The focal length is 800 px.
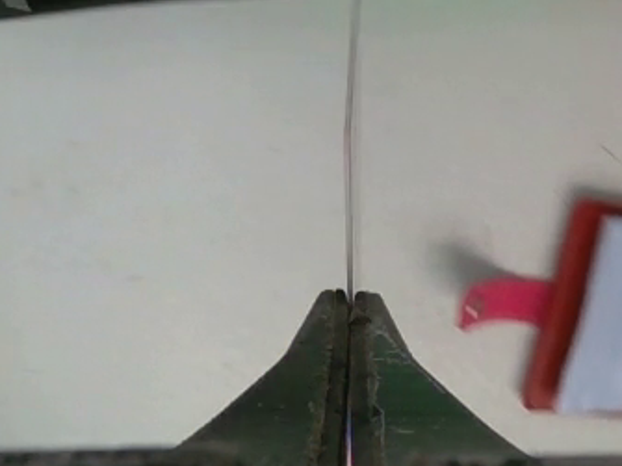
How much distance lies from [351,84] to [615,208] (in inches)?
5.37

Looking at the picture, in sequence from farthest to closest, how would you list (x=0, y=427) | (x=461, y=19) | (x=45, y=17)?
(x=0, y=427), (x=461, y=19), (x=45, y=17)

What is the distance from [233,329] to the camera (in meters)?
0.351

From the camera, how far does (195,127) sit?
12.70 inches

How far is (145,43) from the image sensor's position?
311 millimetres

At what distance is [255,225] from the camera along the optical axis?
338 millimetres

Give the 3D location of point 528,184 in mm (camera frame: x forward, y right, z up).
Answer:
(349, 97, 22)

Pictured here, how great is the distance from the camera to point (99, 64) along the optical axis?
0.311 metres

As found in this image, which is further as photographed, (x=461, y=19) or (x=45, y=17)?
(x=461, y=19)

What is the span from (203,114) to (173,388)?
0.122 meters

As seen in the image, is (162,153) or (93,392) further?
(93,392)

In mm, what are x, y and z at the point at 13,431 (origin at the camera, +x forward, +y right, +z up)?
(351, -127, -85)

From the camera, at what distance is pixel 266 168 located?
33.1cm

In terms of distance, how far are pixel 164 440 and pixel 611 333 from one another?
209 mm

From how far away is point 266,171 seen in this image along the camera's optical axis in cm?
33.2

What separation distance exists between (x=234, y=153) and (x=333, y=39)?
0.061 meters

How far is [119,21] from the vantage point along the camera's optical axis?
0.307 meters

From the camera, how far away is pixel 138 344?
0.347 m

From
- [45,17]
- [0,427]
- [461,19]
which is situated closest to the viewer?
[45,17]

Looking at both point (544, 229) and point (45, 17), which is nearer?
point (45, 17)

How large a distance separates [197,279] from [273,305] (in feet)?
0.114

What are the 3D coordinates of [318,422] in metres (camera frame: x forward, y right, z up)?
(0.087, 0.001, -0.020)

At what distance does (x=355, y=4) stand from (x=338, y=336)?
225 mm
